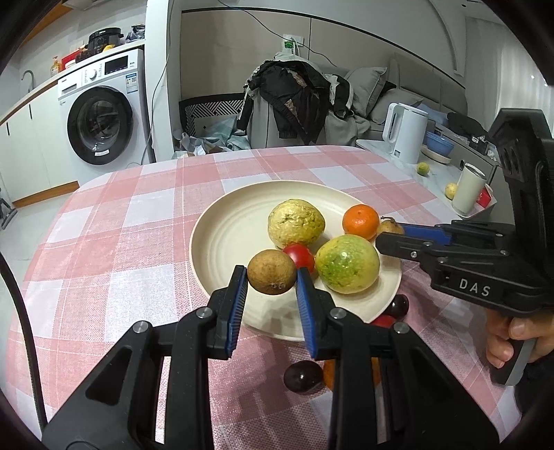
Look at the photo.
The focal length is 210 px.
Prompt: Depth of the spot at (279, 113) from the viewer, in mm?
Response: 906mm.

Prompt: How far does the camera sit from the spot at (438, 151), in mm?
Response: 793mm.

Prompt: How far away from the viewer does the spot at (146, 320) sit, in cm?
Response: 14.1cm.

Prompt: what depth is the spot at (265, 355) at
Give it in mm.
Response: 131mm.

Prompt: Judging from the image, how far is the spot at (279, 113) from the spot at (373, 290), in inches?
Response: 36.3in.

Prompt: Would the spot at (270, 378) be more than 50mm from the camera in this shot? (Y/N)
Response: Y.

